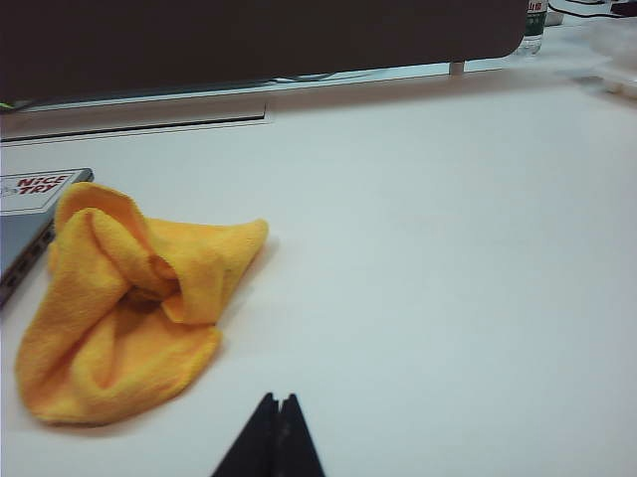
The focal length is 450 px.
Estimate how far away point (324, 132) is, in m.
0.574
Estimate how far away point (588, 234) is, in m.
0.361
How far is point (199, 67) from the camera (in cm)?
70.4
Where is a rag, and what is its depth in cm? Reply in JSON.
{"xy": [130, 299], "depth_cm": 30.6}
